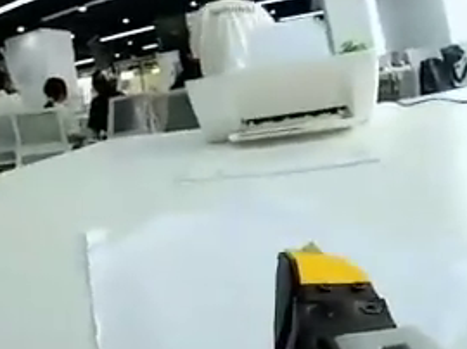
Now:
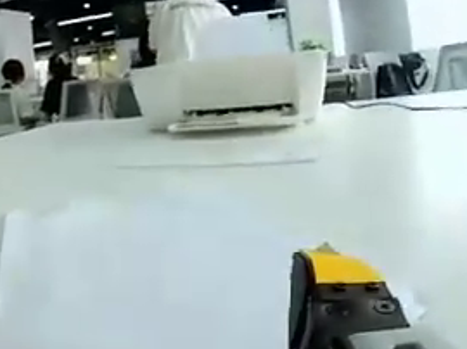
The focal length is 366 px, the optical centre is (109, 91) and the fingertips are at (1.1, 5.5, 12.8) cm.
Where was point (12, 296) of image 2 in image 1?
[112, 321]
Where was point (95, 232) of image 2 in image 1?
[181, 247]
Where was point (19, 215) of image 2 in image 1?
[99, 235]
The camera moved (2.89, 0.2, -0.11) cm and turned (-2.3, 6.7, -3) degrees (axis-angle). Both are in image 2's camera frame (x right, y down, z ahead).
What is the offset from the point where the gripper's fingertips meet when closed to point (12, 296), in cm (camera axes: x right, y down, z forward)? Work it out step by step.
Same point in image 1: (112, 321)
Lens distortion: too large to triangulate
Depth by eye ≈ 19.1 cm
Right of the camera ≈ -5.9 cm
Down from the camera ≈ 12.4 cm
Offset = (right, down, depth) − fingertips = (-5.9, 12.4, 19.1) − (1.1, 5.5, 12.8) = (-7.0, 6.9, 6.3) cm
Between the fingers? no
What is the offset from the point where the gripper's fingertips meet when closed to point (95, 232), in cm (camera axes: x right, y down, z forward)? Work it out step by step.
Same point in image 1: (181, 247)
Lens distortion: too large to triangulate
Depth by eye ≈ 28.8 cm
Right of the camera ≈ -1.2 cm
Down from the camera ≈ 11.7 cm
Offset = (right, down, depth) − fingertips = (-1.2, 11.7, 28.8) − (1.1, 5.5, 12.8) = (-2.3, 6.2, 16.0) cm
Between the fingers? no
